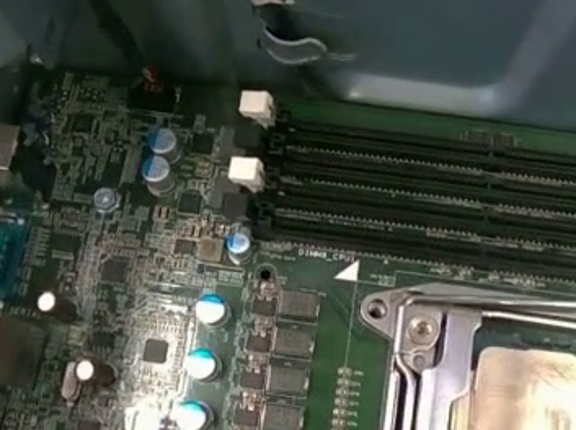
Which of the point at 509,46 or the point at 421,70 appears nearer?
the point at 509,46

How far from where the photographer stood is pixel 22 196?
0.189 m

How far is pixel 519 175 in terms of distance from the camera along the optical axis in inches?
7.44

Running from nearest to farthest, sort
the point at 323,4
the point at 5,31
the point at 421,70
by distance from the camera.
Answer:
the point at 5,31
the point at 323,4
the point at 421,70

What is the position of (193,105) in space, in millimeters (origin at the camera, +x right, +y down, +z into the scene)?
(-28, -33, 202)

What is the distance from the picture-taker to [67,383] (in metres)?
0.171

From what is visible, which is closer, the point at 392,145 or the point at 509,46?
the point at 509,46

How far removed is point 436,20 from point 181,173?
0.082 metres

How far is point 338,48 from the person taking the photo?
18.7 centimetres

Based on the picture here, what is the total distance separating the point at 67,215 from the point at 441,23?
0.116 meters

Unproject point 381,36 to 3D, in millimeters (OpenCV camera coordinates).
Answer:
(25, -47, 178)

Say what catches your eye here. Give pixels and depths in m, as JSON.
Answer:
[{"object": "cpu cover", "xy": [539, 323], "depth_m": 0.171}]

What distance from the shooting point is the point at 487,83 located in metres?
0.188

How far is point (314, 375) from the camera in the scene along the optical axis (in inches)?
6.80

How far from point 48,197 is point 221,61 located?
0.211 ft

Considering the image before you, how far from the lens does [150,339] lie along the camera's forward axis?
0.580 ft

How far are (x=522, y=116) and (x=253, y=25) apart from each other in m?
0.084

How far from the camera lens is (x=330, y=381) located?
0.172 meters
